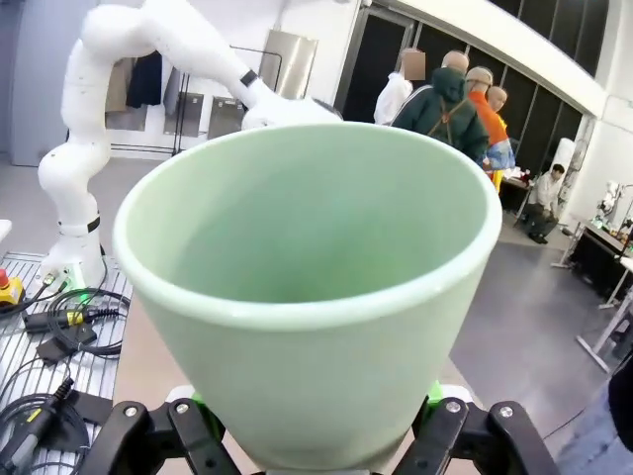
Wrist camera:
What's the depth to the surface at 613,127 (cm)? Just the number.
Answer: 414
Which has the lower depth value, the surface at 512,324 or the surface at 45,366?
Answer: surface at 45,366
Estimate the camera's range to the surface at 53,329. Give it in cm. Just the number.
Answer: 63
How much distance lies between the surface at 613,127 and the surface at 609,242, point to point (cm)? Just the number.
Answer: 235
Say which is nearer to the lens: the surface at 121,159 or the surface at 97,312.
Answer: surface at 97,312
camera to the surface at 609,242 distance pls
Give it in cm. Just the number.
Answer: 338
